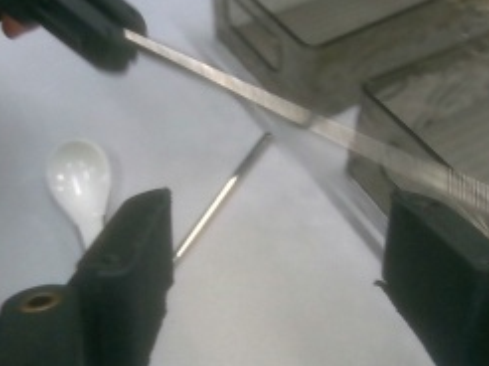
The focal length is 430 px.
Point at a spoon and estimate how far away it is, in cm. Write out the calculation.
Pixel: (78, 164)
Edge pixels: (60, 204), (110, 174)
Apparent size = √((110 − 60)² + (204 − 174)²) = 58 px
Real size ≈ 3.8 cm
Distance = focal length × real size / apparent size = 430 × 3.8 / 58 = 28.2 cm
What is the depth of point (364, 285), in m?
0.262
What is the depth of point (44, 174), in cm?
32.0
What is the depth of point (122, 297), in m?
0.066
